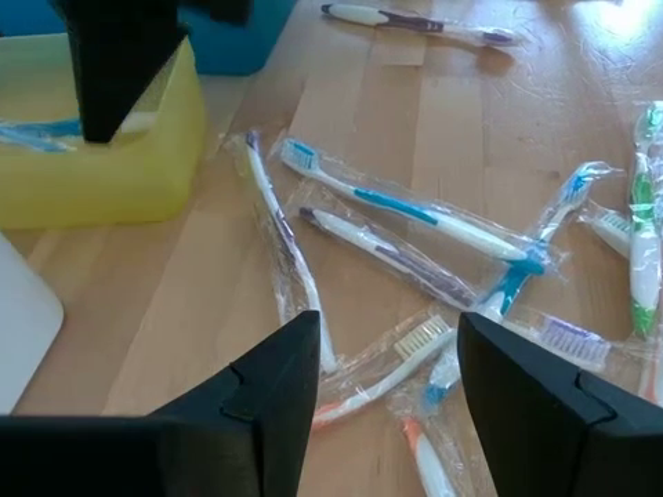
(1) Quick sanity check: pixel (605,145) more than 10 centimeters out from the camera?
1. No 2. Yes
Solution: 2
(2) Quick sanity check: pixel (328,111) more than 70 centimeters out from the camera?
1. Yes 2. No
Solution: 2
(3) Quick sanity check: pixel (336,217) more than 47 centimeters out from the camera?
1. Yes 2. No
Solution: 2
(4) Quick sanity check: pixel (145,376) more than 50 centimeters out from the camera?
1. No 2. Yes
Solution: 1
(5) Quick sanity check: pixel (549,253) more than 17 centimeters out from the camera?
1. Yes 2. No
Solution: 1
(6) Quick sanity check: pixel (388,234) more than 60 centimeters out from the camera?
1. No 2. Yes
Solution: 1
